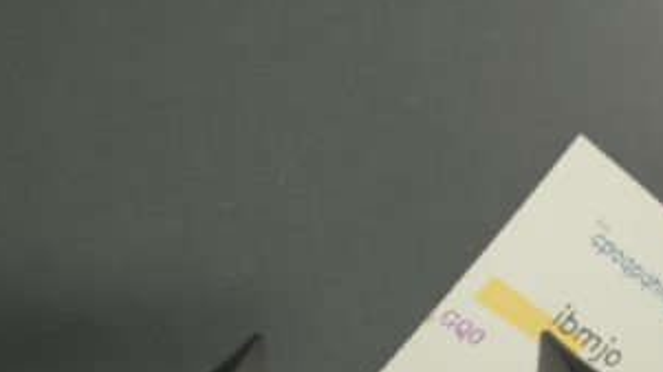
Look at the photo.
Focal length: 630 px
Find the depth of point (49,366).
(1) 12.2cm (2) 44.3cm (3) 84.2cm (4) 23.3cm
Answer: (4) 23.3cm
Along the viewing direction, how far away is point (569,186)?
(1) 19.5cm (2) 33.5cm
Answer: (1) 19.5cm
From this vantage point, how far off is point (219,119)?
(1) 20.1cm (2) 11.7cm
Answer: (1) 20.1cm
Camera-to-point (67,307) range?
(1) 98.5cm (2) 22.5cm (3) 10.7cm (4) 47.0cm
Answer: (2) 22.5cm
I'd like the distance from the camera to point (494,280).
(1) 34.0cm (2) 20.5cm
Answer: (2) 20.5cm
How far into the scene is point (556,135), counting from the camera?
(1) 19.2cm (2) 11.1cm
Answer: (1) 19.2cm
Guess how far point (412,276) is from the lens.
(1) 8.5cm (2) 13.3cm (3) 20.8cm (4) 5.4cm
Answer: (3) 20.8cm
